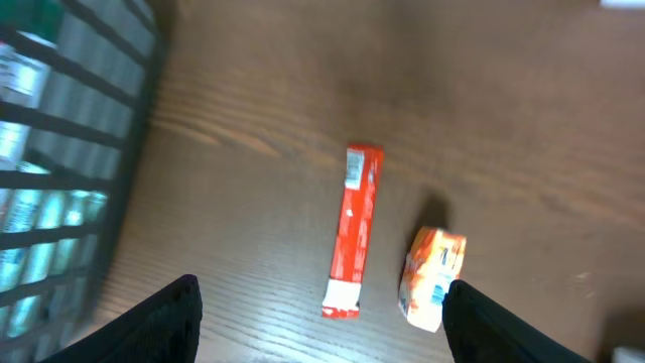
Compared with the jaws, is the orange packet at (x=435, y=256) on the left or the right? Right.
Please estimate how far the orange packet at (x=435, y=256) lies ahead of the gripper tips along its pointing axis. 129 millimeters.
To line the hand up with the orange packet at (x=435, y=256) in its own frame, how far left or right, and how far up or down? Right by 86 millimeters / down by 89 millimeters.
